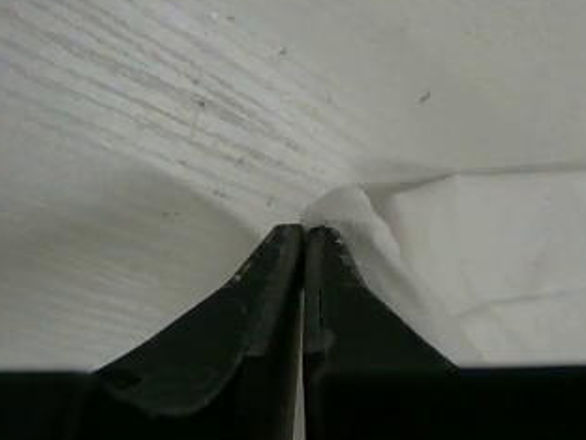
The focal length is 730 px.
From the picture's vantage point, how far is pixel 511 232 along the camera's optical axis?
26.1cm

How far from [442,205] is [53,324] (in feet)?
0.41

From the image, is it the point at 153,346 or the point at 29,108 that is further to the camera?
the point at 29,108

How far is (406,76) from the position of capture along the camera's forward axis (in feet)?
0.74

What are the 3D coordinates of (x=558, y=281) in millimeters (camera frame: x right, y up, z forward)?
(103, -23, 281)

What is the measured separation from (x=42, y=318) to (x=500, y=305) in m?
0.16

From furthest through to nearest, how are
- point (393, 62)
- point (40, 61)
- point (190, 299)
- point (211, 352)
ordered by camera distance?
point (393, 62) > point (190, 299) > point (40, 61) > point (211, 352)

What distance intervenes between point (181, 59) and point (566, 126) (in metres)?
0.16

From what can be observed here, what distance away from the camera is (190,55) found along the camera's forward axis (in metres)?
0.18

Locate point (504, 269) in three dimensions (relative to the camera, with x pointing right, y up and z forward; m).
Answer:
(0.076, -0.018, 0.262)

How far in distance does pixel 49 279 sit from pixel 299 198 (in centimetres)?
7.1

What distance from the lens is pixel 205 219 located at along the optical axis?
194mm

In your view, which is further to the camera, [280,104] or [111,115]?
[280,104]

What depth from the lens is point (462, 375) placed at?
3.4 centimetres

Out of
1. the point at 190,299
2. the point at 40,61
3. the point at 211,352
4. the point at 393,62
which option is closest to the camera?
the point at 211,352

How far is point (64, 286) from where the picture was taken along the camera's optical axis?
0.18 m

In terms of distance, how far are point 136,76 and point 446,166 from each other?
110mm

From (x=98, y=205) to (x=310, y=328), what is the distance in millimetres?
99

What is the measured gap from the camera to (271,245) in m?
0.13

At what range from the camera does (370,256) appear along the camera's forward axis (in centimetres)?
22.6

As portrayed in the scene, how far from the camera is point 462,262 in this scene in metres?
0.25

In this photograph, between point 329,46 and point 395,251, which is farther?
point 395,251

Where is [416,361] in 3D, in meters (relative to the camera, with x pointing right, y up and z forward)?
(0.013, -0.015, 0.081)
